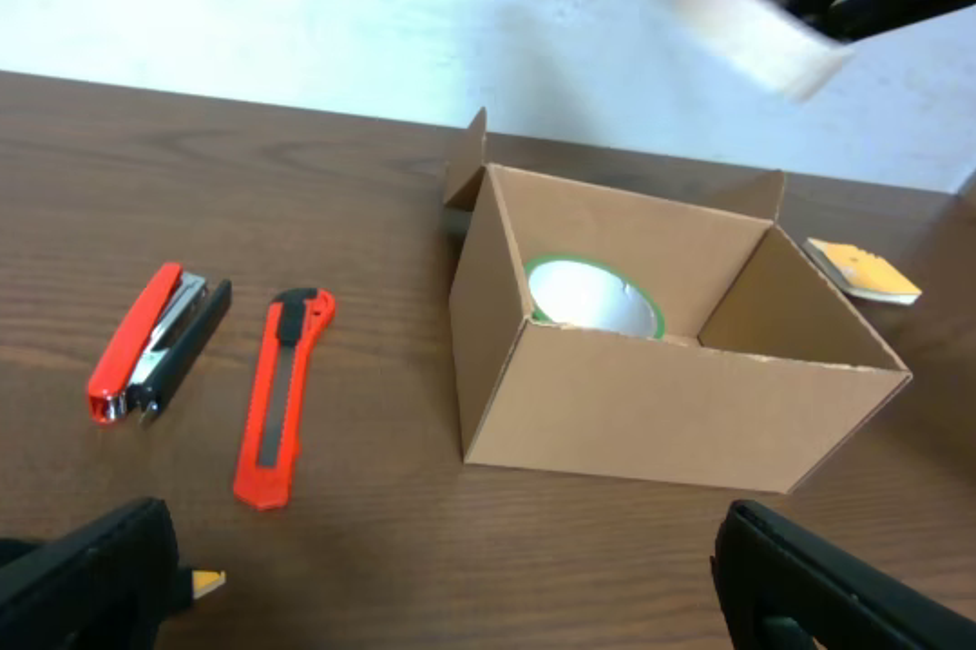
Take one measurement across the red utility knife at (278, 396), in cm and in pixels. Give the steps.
Physical size ≈ 2.5 cm
Endpoints: (252, 390), (301, 402)
Apparent size = √((301 - 252)² + (402 - 390)²) = 50 px
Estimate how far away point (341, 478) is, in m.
0.271
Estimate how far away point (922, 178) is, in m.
0.832
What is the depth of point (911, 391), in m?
0.439
